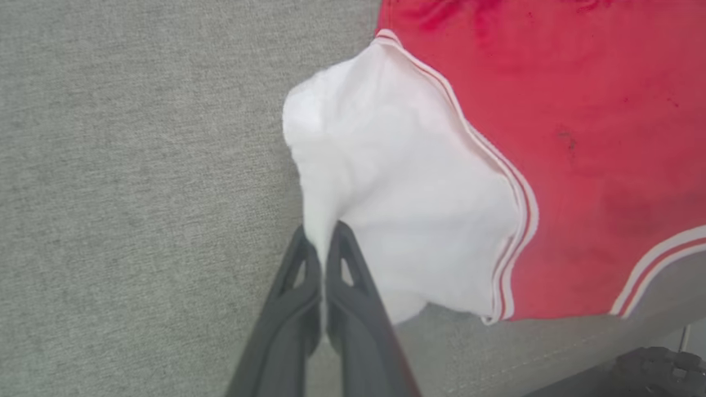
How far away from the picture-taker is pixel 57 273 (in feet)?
0.54

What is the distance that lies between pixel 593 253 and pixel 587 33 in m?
0.13

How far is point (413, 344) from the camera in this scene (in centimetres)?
19.9

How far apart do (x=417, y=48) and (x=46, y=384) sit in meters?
0.23

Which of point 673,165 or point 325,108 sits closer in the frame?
point 325,108

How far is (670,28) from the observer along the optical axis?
10.28 inches

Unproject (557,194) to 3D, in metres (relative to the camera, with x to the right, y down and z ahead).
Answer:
(0.106, -0.002, 0.212)

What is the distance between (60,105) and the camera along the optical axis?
0.595ft

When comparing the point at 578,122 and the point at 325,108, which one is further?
the point at 578,122

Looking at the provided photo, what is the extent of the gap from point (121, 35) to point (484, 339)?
9.43 inches

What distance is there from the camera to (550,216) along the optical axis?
0.21 metres

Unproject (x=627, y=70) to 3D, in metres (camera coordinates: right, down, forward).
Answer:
(0.166, -0.077, 0.246)

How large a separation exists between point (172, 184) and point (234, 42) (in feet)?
0.26

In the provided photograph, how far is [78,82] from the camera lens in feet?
0.61

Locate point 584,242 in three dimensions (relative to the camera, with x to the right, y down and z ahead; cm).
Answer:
(12.4, 2.3, 21.8)

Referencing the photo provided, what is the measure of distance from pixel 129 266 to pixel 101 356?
39 mm

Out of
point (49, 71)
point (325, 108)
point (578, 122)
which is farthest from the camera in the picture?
point (578, 122)

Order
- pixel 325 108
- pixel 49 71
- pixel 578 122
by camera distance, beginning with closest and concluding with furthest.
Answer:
pixel 325 108
pixel 49 71
pixel 578 122

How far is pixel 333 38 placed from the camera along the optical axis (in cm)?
21.7

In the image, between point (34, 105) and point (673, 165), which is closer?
point (34, 105)

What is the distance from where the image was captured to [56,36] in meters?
0.19

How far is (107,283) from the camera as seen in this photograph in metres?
0.17
